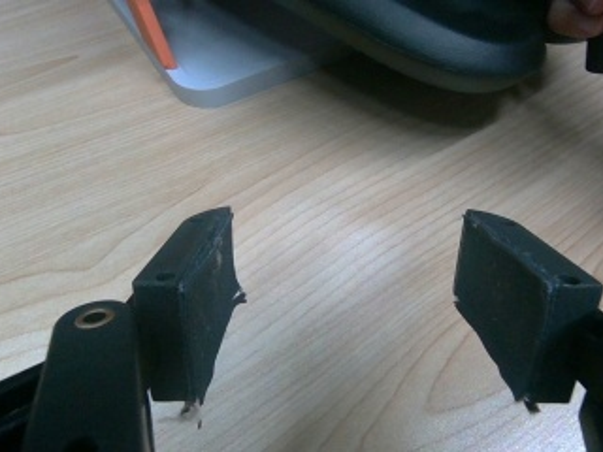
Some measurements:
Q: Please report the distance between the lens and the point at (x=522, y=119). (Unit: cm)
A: The depth is 22.0 centimeters.
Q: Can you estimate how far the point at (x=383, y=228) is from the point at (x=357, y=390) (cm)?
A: About 7.0 centimeters apart.
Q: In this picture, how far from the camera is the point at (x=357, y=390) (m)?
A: I'd say 0.140 meters.
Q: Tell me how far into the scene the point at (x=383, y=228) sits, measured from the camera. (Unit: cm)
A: It's 18.0 centimeters away.
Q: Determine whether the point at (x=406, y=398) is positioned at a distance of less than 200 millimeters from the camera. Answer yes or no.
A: yes
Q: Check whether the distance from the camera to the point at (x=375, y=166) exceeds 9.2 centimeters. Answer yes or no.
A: yes
